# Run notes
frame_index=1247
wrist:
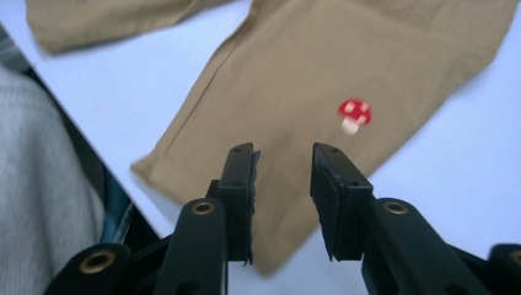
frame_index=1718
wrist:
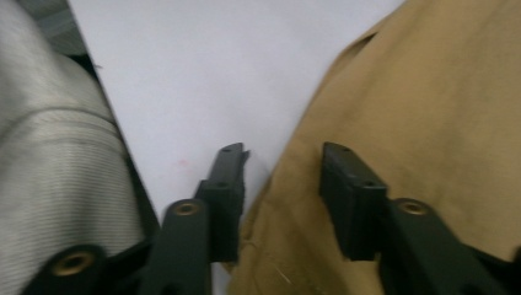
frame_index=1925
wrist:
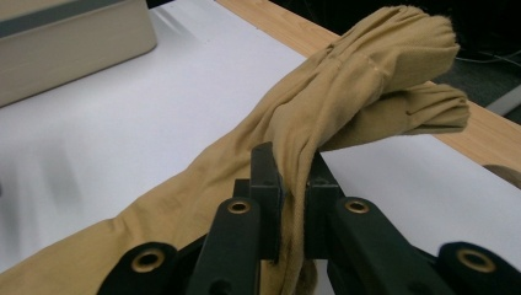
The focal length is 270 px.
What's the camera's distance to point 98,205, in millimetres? 226
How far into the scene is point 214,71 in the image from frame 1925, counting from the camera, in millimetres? 341
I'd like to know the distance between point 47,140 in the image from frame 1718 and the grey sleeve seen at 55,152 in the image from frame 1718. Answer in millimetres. 9
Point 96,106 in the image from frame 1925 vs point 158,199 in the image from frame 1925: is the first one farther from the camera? Yes.
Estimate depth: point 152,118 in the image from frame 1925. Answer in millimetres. 292
